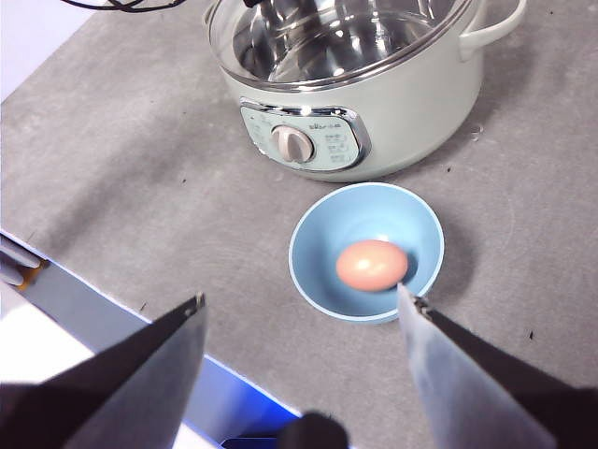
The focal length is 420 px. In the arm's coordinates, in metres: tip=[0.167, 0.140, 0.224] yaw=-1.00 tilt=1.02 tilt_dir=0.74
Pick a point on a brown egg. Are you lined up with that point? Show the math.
Brown egg: at (373, 265)
Going straight down, the gripper lands at: (381, 430)
Offset right in the image: about 0.010 m
Offset up in the image: about 0.111 m
Image right, in the arm's axes = (cos(yaw), sin(yaw)) = (cos(-1.00), sin(-1.00)) = (0.540, -0.841)
Image up, in the arm's axes = (-sin(yaw), cos(yaw)) = (0.841, 0.540)
Move = offset right * image right + offset up * image up = 0.010 * (0.540, -0.841) + 0.111 * (0.841, 0.540) = (0.099, 0.052) m
Goal = tip + move = (0.167, 0.140) + (0.099, 0.052) = (0.266, 0.192) m
Length of the move = sqrt(0.099^2 + 0.052^2) = 0.112 m
Lined up (within 0.02 m)? 0.112 >= 0.02, so no
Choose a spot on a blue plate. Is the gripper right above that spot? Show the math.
Blue plate: at (318, 271)
Going straight down, the gripper lands at: (381, 430)
Offset right in the image: about -0.038 m
Offset up in the image: about 0.118 m
Image right, in the arm's axes = (cos(yaw), sin(yaw)) = (cos(-1.00), sin(-1.00)) = (0.540, -0.841)
Image up, in the arm's axes = (-sin(yaw), cos(yaw)) = (0.841, 0.540)
Move = offset right * image right + offset up * image up = -0.038 * (0.540, -0.841) + 0.118 * (0.841, 0.540) = (0.079, 0.096) m
Goal = tip + move = (0.167, 0.140) + (0.079, 0.096) = (0.246, 0.236) m
Length of the move = sqrt(0.079^2 + 0.096^2) = 0.124 m
Lined up (within 0.02 m)? 0.124 >= 0.02, so no
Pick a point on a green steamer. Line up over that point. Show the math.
Green steamer: at (411, 123)
Going straight down, the gripper lands at: (381, 430)
Offset right in the image: about 0.056 m
Offset up in the image: about 0.215 m
Image right, in the arm's axes = (cos(yaw), sin(yaw)) = (cos(-1.00), sin(-1.00)) = (0.540, -0.841)
Image up, in the arm's axes = (-sin(yaw), cos(yaw)) = (0.841, 0.540)
Move = offset right * image right + offset up * image up = 0.056 * (0.540, -0.841) + 0.215 * (0.841, 0.540) = (0.211, 0.069) m
Goal = tip + move = (0.167, 0.140) + (0.211, 0.069) = (0.378, 0.209) m
Length of the move = sqrt(0.211^2 + 0.069^2) = 0.222 m
Lined up to begin with (within 0.02 m)? 0.222 >= 0.02, so no
